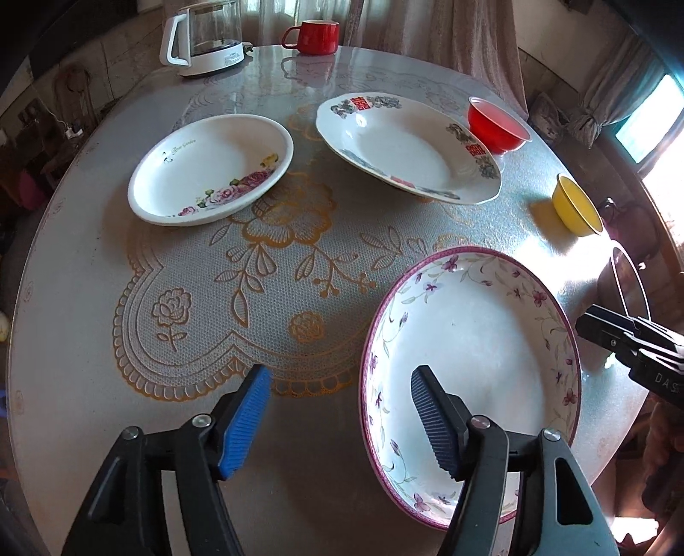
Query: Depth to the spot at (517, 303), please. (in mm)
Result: Somewhere near 184 millimetres.
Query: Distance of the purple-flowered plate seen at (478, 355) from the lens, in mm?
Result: It's 169 millimetres away.
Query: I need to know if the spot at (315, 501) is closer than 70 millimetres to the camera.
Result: no
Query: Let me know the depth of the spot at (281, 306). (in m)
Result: Roughly 0.165 metres.
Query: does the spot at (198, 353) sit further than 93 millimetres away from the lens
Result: yes
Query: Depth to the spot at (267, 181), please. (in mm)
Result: Approximately 168 millimetres.
